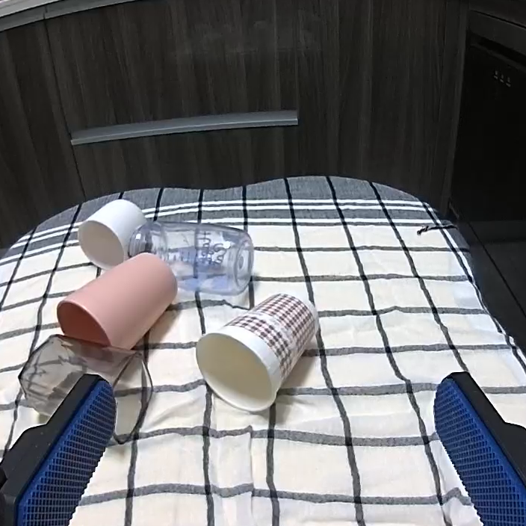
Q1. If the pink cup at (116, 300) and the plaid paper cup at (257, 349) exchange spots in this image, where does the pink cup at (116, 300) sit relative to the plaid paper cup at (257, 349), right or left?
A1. right

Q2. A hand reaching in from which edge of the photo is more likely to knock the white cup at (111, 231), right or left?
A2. left

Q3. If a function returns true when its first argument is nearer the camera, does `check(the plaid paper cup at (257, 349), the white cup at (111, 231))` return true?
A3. yes

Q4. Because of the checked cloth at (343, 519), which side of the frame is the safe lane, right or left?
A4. left

